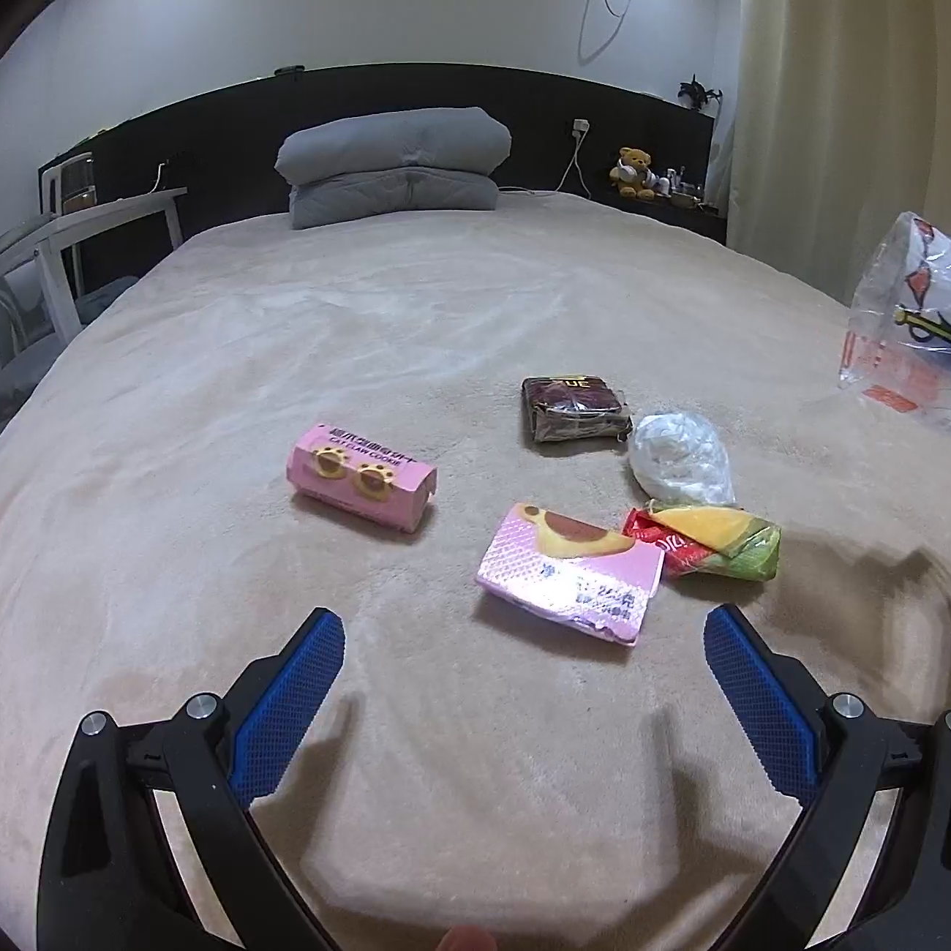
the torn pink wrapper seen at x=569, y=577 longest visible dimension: 6.0cm.
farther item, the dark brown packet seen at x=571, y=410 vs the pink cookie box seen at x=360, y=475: The dark brown packet.
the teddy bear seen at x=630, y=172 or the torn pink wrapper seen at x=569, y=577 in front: The torn pink wrapper.
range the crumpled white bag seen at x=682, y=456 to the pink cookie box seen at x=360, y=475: 14.6cm.
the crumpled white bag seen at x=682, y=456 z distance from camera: 20.7cm.
